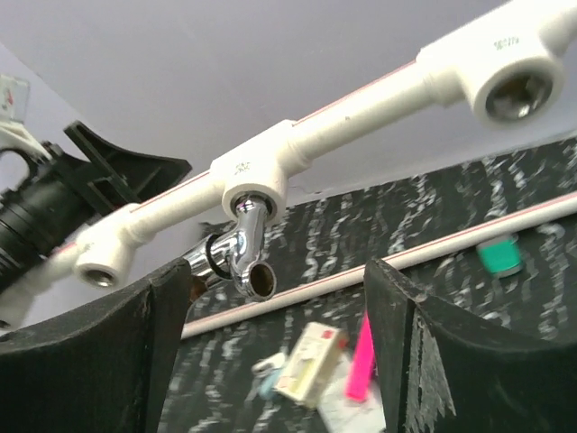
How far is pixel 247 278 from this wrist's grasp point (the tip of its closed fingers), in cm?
4.7

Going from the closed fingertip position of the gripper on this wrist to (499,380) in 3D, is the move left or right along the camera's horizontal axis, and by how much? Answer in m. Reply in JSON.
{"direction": "right", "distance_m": 0.034}

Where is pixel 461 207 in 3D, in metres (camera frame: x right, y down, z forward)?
(0.280, -0.015, 0.626)

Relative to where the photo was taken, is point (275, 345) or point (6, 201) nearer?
point (6, 201)

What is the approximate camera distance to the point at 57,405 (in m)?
0.07

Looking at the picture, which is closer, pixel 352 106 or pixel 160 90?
pixel 352 106

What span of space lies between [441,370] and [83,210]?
13.37 inches

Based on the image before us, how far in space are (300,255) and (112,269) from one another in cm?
51.0

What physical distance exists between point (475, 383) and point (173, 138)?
0.90 m

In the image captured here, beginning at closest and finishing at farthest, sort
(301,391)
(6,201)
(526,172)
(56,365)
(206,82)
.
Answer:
1. (56,365)
2. (6,201)
3. (301,391)
4. (526,172)
5. (206,82)

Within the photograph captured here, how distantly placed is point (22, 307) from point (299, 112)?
54.8cm

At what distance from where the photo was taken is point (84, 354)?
0.07 meters

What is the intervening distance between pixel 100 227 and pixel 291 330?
42.4 cm

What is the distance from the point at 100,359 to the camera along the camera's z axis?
8.0 cm

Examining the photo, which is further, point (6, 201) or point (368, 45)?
point (368, 45)

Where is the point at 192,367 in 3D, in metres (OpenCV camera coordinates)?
(-0.180, 0.284, 0.733)

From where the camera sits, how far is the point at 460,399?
6.5 cm

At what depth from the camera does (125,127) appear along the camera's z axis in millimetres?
899

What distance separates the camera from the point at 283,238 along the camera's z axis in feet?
2.75

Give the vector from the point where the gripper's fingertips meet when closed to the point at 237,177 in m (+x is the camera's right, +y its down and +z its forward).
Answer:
(-0.025, -0.042, 0.080)

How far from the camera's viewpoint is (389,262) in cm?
60.4

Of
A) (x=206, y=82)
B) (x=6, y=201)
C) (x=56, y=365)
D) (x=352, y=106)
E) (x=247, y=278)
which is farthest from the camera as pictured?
(x=206, y=82)

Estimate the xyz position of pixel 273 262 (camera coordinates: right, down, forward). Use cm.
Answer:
(-3.0, 9.4, 80.7)

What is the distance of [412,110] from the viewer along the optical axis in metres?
0.21

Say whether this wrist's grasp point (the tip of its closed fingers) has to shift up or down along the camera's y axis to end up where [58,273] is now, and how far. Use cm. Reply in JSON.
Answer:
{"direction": "down", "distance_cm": 2.9}

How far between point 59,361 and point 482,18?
0.22 metres

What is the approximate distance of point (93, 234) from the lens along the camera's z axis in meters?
0.31
